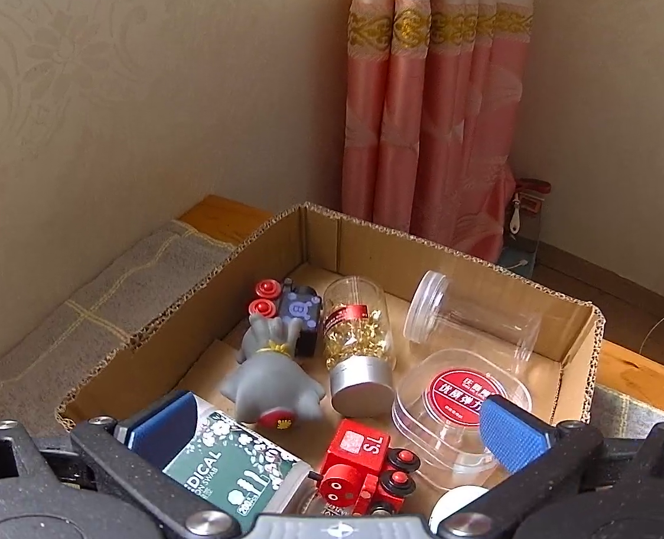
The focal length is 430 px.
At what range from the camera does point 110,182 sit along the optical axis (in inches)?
15.04

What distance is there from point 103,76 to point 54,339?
9.36 inches

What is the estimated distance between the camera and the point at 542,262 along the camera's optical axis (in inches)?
49.48

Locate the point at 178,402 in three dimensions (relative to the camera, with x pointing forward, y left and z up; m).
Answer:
(0.115, 0.043, -0.037)

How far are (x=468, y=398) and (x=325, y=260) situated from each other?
0.185 m

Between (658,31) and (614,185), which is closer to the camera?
(658,31)

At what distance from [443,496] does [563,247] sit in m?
1.222

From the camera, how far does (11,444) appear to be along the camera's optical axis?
2.81 inches

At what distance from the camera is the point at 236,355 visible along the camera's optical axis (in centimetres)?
30.5

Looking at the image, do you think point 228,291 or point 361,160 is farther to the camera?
point 361,160

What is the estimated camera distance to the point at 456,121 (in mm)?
672

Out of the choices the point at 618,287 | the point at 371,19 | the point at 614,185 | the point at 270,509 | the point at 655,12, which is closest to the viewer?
the point at 270,509

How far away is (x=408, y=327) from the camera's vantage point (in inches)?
11.90

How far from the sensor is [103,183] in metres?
0.375

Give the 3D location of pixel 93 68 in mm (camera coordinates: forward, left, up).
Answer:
(314, 207, 177)

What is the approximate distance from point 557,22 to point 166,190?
40.39 inches

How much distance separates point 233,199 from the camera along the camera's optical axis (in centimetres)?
50.5

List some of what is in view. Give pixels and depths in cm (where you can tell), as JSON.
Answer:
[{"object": "green swab pack", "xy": [230, 464], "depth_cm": 20.5}, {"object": "capsule bottle", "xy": [357, 343], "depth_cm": 26.8}, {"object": "clear round tub", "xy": [458, 423]}, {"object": "empty clear jar", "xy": [472, 317]}]
